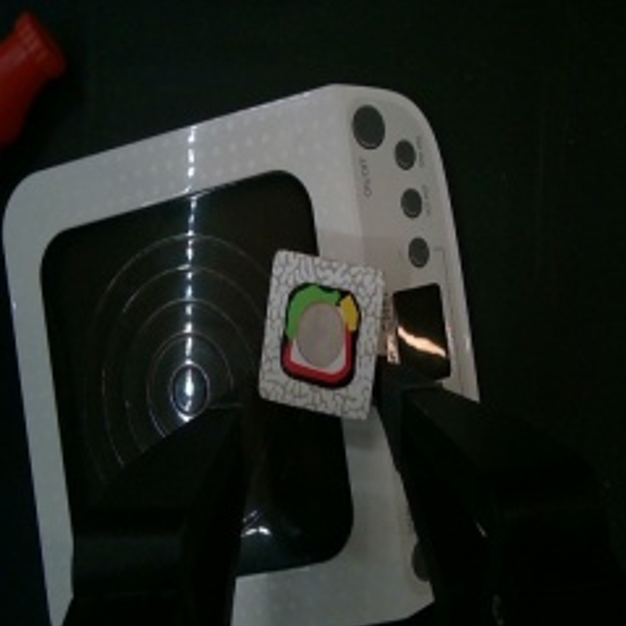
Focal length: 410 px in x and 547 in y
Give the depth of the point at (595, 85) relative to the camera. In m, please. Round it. ~0.18 meters.
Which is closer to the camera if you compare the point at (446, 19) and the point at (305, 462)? The point at (305, 462).
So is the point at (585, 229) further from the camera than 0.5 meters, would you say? No.
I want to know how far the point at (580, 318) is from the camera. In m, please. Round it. ~0.18 meters.
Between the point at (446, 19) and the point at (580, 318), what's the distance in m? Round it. ~0.12 meters.
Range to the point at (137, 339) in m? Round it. ~0.16 meters.
